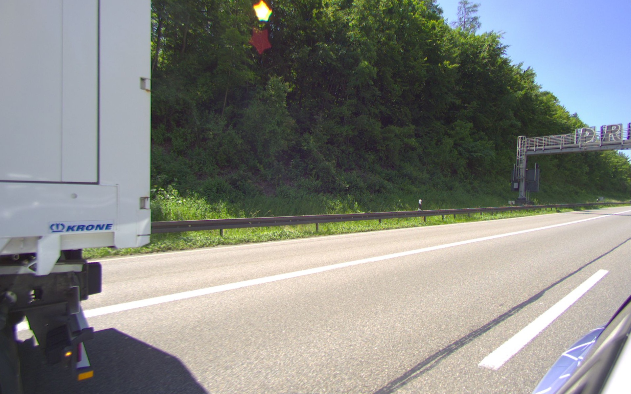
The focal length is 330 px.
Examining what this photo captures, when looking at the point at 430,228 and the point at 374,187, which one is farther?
the point at 374,187

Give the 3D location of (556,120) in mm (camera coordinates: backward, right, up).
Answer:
(-60246, 45215, 12910)

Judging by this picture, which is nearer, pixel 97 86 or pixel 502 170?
pixel 97 86

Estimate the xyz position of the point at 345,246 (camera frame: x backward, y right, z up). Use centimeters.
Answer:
(-952, 100, -148)

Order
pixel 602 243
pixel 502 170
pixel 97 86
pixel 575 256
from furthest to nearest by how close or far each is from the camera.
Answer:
1. pixel 502 170
2. pixel 602 243
3. pixel 575 256
4. pixel 97 86

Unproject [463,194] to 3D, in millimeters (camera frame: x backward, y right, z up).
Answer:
(-29169, 13628, -88)

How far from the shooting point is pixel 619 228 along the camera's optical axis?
52.4ft

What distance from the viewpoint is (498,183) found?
38.5m

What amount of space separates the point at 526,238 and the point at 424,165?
2501 cm

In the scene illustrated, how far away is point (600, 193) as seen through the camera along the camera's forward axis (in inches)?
2832

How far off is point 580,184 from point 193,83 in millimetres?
84639

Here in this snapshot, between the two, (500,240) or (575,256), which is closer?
(575,256)

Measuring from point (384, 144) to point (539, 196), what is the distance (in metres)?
25.6

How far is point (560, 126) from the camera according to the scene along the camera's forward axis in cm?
6901

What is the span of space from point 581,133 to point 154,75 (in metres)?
41.3

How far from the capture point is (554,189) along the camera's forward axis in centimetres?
4972

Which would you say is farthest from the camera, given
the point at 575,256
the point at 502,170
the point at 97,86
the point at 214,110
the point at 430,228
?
the point at 502,170

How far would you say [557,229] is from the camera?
50.8ft

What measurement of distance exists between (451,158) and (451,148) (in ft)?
14.1

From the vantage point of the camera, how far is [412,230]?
14.1 meters

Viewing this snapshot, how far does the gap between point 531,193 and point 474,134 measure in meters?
10.1

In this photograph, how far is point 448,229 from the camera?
1478cm

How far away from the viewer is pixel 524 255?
26.8 feet
